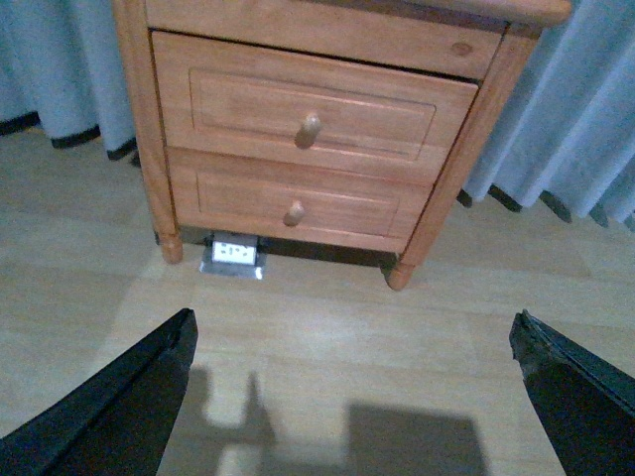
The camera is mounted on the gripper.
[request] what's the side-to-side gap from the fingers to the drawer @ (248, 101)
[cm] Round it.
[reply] 9 to the left
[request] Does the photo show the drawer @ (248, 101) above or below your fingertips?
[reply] above
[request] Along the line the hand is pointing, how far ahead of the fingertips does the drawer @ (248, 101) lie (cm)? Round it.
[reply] 40
